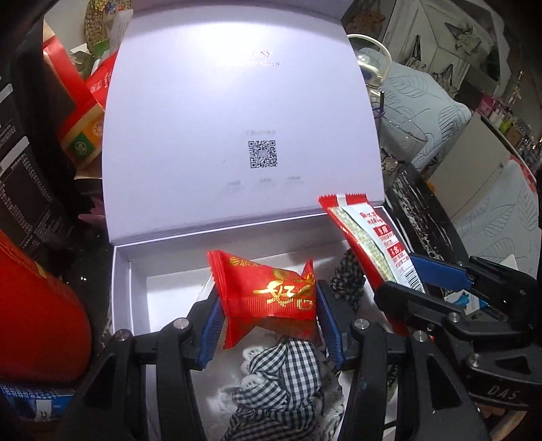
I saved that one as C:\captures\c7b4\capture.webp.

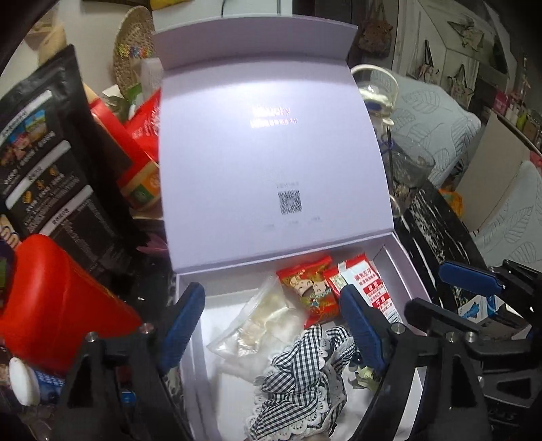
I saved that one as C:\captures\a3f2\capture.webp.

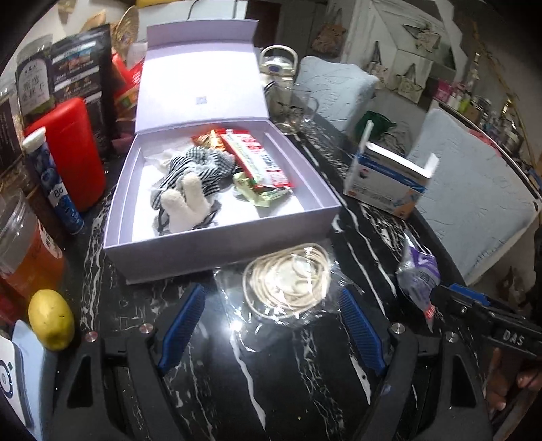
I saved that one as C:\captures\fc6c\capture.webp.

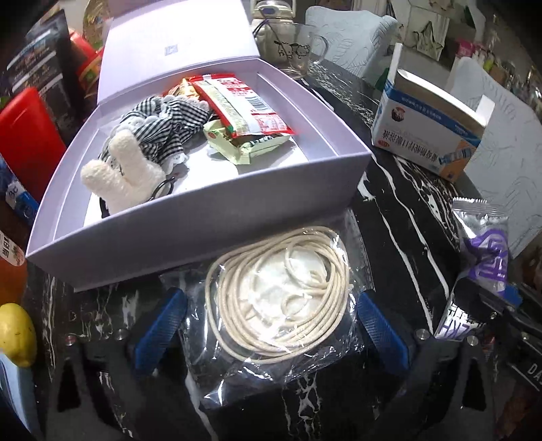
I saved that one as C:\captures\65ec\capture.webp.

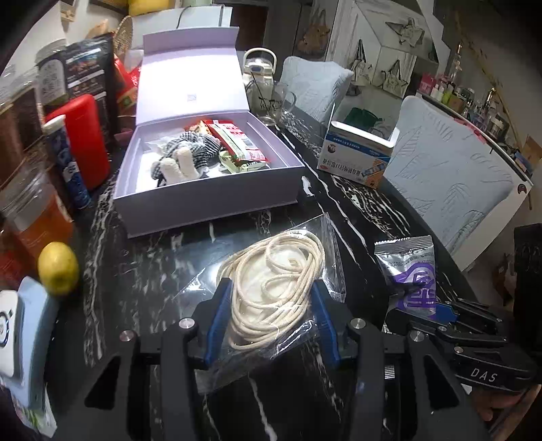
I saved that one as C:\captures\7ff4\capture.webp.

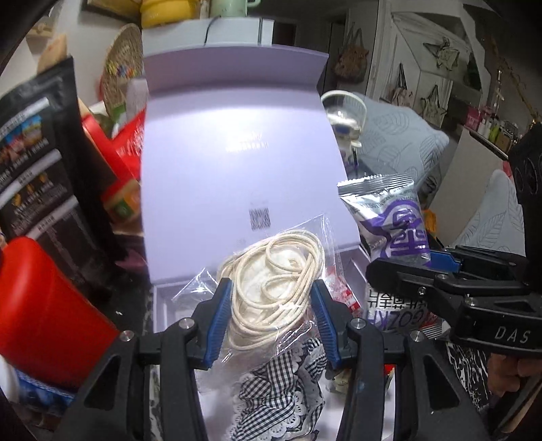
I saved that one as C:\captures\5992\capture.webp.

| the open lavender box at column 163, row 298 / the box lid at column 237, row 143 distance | 17.1 centimeters |
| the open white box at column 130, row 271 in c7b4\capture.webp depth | 12.4 centimeters |
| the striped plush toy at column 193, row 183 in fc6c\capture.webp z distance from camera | 18.2 centimeters |
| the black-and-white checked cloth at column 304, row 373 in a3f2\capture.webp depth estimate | 11.6 centimeters |
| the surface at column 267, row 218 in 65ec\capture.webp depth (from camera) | 11.1 centimeters |
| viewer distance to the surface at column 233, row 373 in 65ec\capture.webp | 9.1 centimeters |
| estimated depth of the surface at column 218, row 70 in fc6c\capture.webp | 28.8 centimeters |
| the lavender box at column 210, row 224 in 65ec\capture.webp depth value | 9.9 centimeters |
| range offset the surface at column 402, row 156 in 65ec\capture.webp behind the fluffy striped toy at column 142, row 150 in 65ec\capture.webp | 6.6 centimeters |
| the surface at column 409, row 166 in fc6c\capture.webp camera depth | 23.3 centimeters |
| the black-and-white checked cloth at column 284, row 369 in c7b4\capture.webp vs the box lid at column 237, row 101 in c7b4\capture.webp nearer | the black-and-white checked cloth |
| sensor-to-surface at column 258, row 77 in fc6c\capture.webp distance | 31.2 centimeters |
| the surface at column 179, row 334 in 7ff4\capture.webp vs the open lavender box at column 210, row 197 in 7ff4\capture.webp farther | the open lavender box at column 210, row 197 in 7ff4\capture.webp |
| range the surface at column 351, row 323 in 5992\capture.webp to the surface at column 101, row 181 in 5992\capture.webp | 22.5 centimeters |
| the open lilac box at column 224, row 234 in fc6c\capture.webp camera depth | 16.5 centimeters |
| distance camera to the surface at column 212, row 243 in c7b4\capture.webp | 13.9 centimeters |
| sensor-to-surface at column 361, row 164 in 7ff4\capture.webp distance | 31.8 centimeters |
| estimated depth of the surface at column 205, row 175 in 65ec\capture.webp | 15.7 centimeters |
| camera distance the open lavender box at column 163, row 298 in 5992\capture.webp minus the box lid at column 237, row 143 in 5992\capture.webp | -2.7 centimeters |
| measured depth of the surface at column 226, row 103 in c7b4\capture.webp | 11.9 centimeters |
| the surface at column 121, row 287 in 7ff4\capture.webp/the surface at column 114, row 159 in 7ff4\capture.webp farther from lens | the surface at column 114, row 159 in 7ff4\capture.webp |
